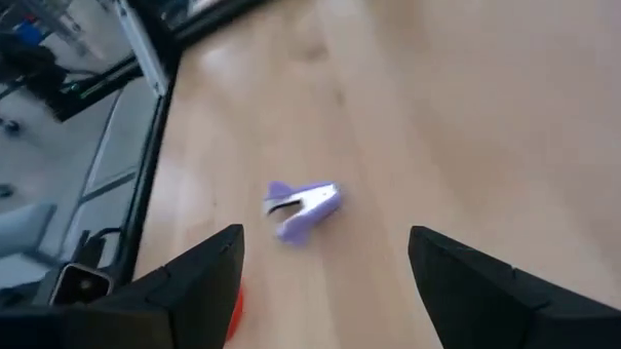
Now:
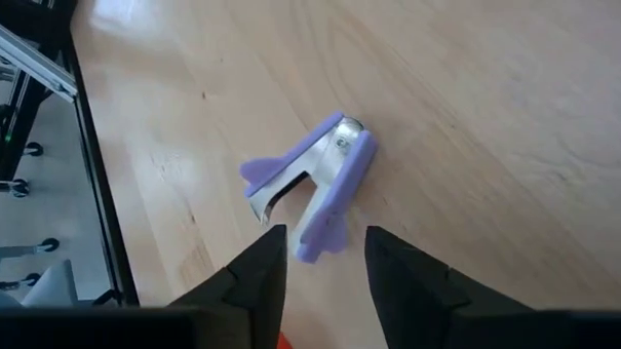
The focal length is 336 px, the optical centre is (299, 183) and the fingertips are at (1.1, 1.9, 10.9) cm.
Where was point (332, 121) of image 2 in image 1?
[325, 182]
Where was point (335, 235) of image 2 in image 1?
[301, 237]
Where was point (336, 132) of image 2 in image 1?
[325, 188]
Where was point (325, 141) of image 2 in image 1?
[318, 190]
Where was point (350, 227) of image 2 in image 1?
[311, 237]
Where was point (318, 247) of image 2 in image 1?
[291, 236]
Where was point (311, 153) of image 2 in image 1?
[307, 192]
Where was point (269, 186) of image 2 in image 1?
[277, 199]
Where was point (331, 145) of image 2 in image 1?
[319, 193]
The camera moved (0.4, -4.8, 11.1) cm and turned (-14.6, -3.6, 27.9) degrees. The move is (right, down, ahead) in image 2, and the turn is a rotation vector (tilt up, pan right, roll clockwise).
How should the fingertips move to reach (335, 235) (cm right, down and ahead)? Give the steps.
Match in image 1: (301, 237)
Lens distortion: small
Without the rotation = (301, 237) rotated by (14.6, 3.6, -27.9) degrees = (326, 142)
Disparity in y = 142 - 235 = -93 px
Pixels from centre = 142 - 183 = -41 px
Depth = (focal length * move down - pixels from centre * move ahead) / disparity = (336 * (-4.8) - (-41) * 11.1) / (-93) = (-1612.8 - (-455.1)) / (-93) = -1157.7 / (-93) = 12.4 cm
Right of the camera = (x - centre x) * depth / focal length = (335 - 299) * 12.4 / 336 = 1.3 cm
Down from the camera = (y - centre y) * depth / focal length = (235 - 183) * 12.4 / 336 = 1.9 cm
Offset = (right, down, depth) - fingertips = (1.3, 1.9, 12.4) - (1.1, 1.9, 10.9) = (0.2, 0.0, 1.5) cm
Between the fingers? maybe
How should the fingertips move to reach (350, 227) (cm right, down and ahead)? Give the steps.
Match in image 1: (311, 237)
Lens distortion: small
Without the rotation = (311, 237) rotated by (14.6, 3.6, -27.9) degrees = (335, 137)
Disparity in y = 137 - 227 = -90 px
Pixels from centre = 137 - 183 = -46 px
Depth = (focal length * move down - pixels from centre * move ahead) / disparity = (336 * (-4.8) - (-46) * 11.1) / (-90) = (-1612.8 - (-510.6)) / (-90) = -1102.2 / (-90) = 12.2 cm
Right of the camera = (x - centre x) * depth / focal length = (350 - 299) * 12.2 / 336 = 1.9 cm
Down from the camera = (y - centre y) * depth / focal length = (227 - 183) * 12.2 / 336 = 1.6 cm
Offset = (right, down, depth) - fingertips = (1.9, 1.6, 12.2) - (1.1, 1.9, 10.9) = (0.8, -0.3, 1.3) cm
Between the fingers? maybe
